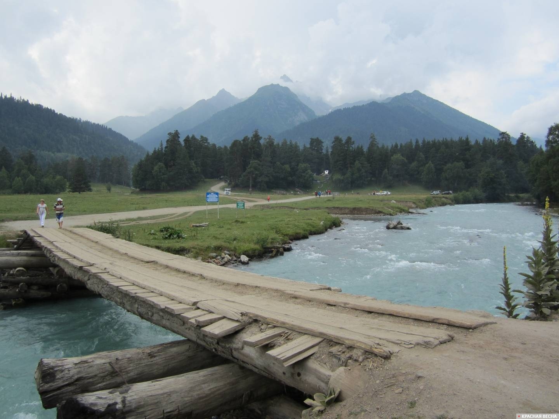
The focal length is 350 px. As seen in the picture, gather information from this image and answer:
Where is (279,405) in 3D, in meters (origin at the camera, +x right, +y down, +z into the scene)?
(0.00, 3.06, 5.47)

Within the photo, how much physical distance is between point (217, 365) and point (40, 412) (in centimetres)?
405

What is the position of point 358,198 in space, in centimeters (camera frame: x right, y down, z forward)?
(1684, -243, 7431)

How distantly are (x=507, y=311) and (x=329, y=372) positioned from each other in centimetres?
585

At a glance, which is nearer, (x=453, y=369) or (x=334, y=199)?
(x=453, y=369)

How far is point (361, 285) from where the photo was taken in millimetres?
16297

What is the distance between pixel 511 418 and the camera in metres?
2.97

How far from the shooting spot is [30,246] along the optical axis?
61.6ft

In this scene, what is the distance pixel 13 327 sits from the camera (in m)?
12.0

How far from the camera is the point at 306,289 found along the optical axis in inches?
335

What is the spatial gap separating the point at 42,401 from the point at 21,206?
4465 centimetres

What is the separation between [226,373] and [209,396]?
1.65ft

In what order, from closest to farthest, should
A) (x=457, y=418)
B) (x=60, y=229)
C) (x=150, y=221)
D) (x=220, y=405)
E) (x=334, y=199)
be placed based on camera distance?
1. (x=457, y=418)
2. (x=220, y=405)
3. (x=60, y=229)
4. (x=150, y=221)
5. (x=334, y=199)

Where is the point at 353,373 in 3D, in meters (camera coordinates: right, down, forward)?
(0.84, 1.86, 3.99)

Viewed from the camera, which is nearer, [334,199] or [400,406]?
[400,406]

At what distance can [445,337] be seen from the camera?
4.68 meters

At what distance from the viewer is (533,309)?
7.09 metres

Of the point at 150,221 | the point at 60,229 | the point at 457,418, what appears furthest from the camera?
the point at 150,221

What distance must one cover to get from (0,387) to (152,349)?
496cm

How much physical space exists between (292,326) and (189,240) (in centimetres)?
1874

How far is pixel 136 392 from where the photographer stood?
4.50 metres

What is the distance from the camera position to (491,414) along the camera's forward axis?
3.03m
